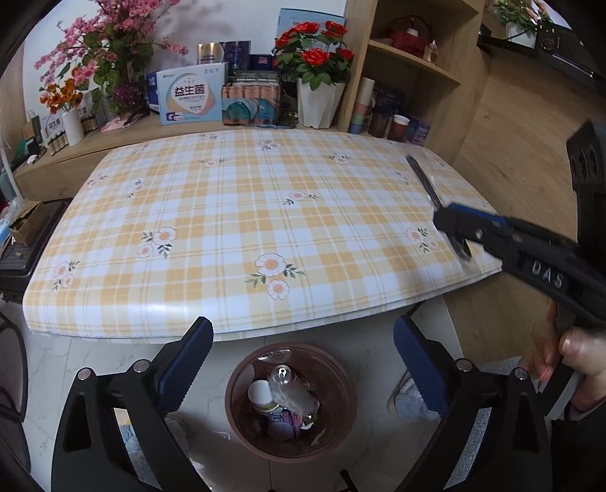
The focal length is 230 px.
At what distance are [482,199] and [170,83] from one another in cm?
118.6

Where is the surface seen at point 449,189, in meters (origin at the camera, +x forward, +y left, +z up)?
(0.575, -0.441, 0.186)

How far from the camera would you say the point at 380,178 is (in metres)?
0.520

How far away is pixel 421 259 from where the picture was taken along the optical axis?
0.354 m

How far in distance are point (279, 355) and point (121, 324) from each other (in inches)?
13.74

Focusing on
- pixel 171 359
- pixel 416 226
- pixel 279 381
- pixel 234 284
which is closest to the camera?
pixel 171 359

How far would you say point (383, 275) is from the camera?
0.321 m

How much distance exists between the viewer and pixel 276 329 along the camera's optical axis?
27.5 centimetres

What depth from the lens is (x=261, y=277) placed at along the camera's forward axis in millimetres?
289

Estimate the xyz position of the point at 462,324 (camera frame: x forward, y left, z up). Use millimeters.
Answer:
(778, -677, -306)

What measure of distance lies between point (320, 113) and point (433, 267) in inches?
25.74

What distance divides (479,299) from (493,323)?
11.8 cm

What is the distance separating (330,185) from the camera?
0.457 metres

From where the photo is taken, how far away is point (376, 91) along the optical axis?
30.92 inches

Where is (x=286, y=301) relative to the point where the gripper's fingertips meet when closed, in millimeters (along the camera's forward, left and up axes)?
(148, 18, -26)

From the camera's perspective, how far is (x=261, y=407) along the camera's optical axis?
487 mm

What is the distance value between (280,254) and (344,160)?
0.357 meters

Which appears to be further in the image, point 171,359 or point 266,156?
point 266,156

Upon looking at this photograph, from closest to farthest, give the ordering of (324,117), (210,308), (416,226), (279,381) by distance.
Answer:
(210,308)
(416,226)
(279,381)
(324,117)

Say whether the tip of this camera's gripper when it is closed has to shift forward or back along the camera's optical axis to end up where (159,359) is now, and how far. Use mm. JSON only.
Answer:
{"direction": "back", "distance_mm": 59}

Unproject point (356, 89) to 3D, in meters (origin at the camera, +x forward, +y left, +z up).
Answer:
(0.624, -0.182, 0.540)

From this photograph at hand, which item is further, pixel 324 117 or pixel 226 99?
pixel 324 117

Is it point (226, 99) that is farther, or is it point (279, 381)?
point (226, 99)

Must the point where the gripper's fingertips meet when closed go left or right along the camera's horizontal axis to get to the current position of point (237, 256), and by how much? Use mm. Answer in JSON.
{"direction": "left", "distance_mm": 86}

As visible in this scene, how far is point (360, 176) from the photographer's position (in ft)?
1.659

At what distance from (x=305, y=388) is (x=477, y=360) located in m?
0.702

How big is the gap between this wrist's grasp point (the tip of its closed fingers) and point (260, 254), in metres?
0.195
